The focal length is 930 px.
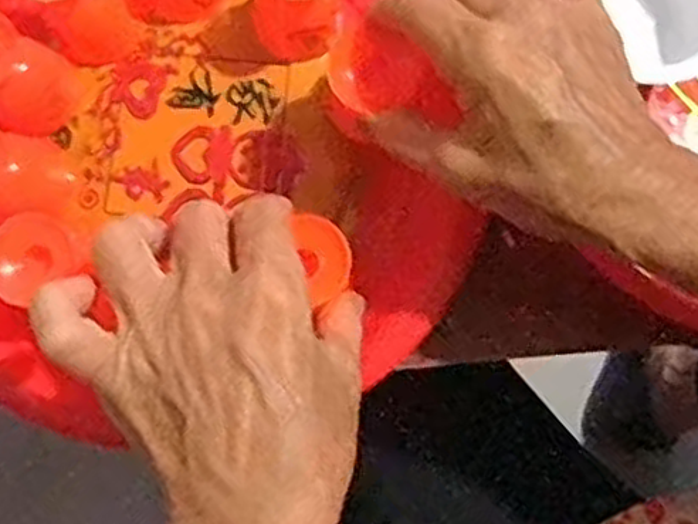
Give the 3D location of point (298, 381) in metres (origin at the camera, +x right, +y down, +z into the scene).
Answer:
(-0.015, 0.036, 0.293)

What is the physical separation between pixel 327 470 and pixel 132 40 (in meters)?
0.221

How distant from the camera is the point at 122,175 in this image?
1.339 feet

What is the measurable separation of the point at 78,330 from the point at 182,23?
0.174 metres

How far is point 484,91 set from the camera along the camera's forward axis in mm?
292

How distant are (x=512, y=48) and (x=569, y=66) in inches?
0.88

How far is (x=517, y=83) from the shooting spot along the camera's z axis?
290 mm

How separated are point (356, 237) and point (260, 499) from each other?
0.147m

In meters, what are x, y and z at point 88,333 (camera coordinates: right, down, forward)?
(-0.082, 0.022, 0.298)

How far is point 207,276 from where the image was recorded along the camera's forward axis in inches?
12.00

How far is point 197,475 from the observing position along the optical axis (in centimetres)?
28.9

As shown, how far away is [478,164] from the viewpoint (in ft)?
1.010

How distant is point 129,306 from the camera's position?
30.5 centimetres

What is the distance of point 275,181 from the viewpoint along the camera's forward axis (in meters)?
0.409

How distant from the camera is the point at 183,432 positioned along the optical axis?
0.293m

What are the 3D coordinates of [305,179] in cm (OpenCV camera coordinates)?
(-1.9, -3.7, 40.8)
